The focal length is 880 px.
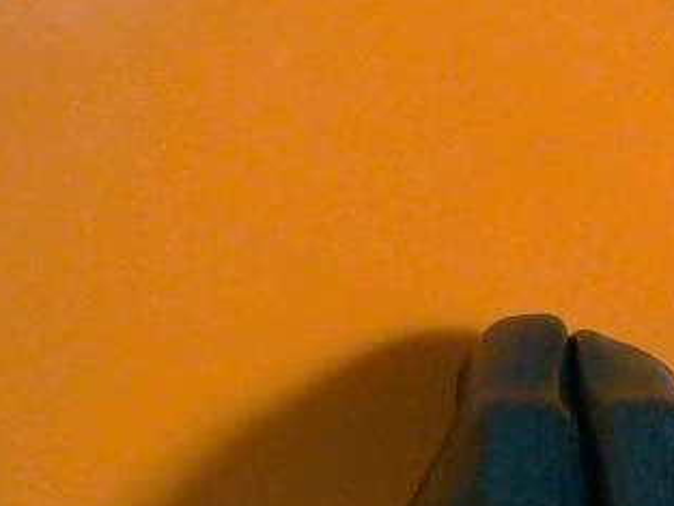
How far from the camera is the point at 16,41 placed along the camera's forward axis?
13.9cm

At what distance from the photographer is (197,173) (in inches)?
4.93

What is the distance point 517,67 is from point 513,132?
11 mm

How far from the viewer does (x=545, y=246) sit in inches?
4.47

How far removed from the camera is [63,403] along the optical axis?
11.2cm

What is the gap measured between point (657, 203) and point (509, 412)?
55 millimetres

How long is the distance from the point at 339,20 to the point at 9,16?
0.161 ft

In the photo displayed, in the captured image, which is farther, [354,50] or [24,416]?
[354,50]

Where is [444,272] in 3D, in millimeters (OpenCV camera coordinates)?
(14, 3, 114)

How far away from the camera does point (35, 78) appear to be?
136 millimetres

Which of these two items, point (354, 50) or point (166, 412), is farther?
point (354, 50)

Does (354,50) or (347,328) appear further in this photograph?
(354,50)

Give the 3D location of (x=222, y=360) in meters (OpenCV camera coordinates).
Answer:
(-0.014, 0.014, 0.111)

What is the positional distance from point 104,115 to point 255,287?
3.6cm

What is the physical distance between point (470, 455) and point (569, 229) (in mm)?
54

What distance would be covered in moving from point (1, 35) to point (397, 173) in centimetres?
6.4

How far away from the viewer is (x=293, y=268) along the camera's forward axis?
0.12 m

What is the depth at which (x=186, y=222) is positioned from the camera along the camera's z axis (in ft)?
0.40

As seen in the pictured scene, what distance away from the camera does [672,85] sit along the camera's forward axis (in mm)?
122

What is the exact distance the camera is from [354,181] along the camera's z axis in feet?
0.40

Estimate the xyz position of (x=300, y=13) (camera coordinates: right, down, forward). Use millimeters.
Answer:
(-5, -36, 136)
